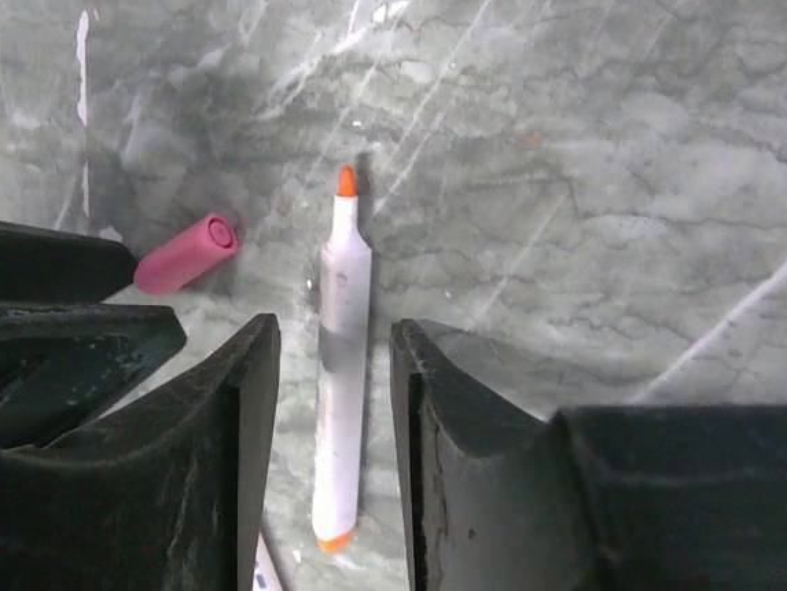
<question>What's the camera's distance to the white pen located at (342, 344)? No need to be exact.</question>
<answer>16 centimetres</answer>
